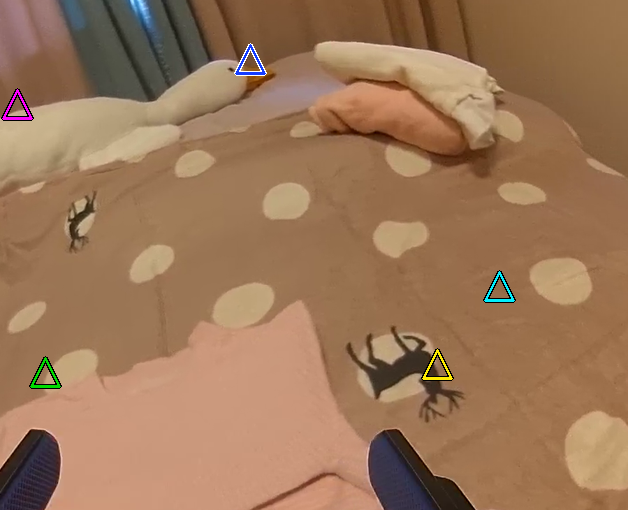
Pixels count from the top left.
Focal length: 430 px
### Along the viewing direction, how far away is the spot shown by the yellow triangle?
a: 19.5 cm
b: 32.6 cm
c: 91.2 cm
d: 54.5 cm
b

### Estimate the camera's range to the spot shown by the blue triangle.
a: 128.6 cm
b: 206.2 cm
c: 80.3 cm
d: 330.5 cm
a

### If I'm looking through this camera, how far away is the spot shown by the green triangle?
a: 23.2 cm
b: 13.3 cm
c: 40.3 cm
c

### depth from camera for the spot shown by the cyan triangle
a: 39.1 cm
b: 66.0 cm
a

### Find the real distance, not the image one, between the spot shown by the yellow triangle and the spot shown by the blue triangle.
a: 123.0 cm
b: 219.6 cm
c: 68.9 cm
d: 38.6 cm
a

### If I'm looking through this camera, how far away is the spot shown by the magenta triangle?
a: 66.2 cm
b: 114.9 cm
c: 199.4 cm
b

